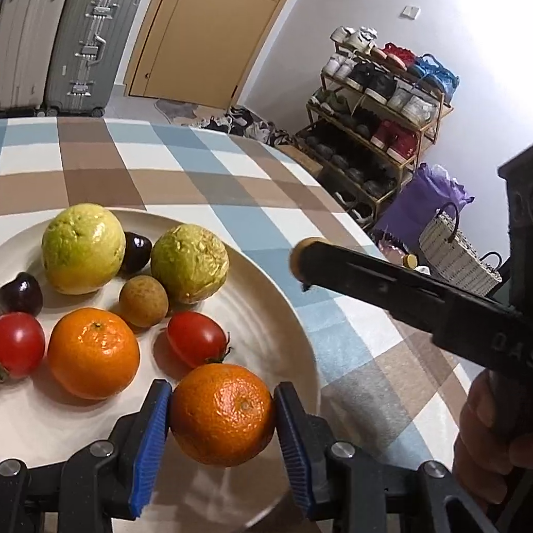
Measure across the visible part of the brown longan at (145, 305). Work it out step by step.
True span ~ 2.8 cm
Opposite edges: (124, 284), (161, 321)
Span in pixels = sqrt((161 - 124)**2 + (321 - 284)**2) = 52 px
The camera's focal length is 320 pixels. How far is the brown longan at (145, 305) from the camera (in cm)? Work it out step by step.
Depth = focal length * true span / span in pixels = 320 * 2.8 / 52 = 17.2 cm
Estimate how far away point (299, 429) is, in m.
0.088
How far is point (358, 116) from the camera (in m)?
1.301
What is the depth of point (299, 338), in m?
0.184
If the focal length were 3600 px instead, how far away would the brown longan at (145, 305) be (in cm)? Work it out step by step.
Depth = focal length * true span / span in pixels = 3600 * 2.8 / 52 = 193.8 cm
